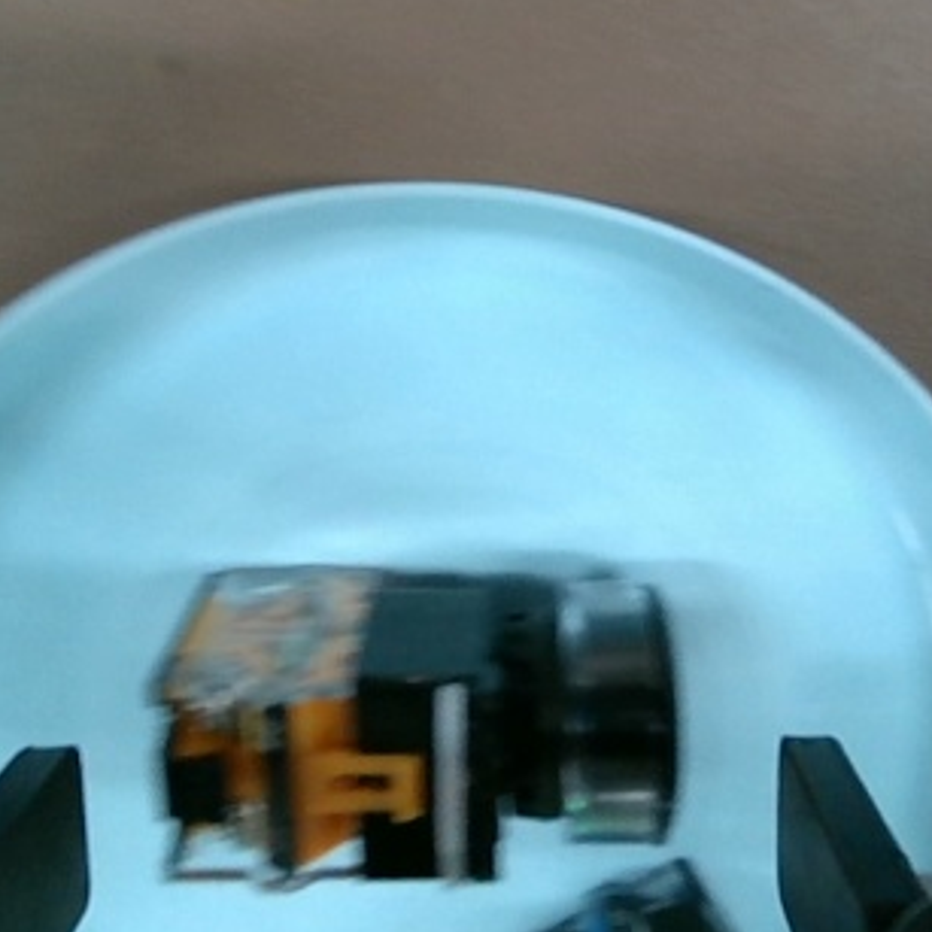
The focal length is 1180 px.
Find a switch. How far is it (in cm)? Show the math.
Pixel: (396, 724)
Edge pixels: (160, 734), (676, 711)
Span in pixels = √((676 - 160)² + (734 - 711)²) = 517 px
True span ≈ 6.5 cm
Distance = focal length × true span / span in pixels = 1180 × 6.5 / 517 = 14.8 cm
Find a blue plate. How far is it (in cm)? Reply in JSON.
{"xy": [444, 338], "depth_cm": 16.9}
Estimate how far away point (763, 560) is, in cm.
17.9
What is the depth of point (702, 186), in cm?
16.9
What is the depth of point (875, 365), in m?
0.157
